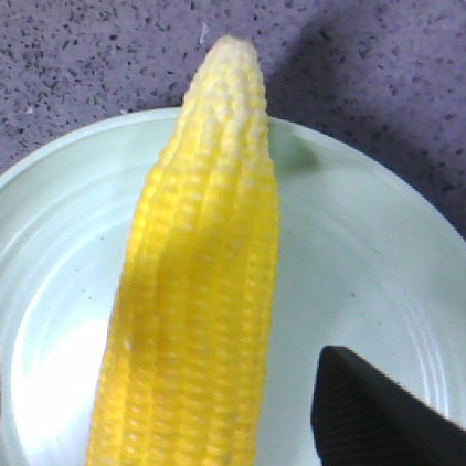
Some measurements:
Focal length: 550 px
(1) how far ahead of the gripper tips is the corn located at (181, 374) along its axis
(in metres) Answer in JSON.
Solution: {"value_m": 0.013}
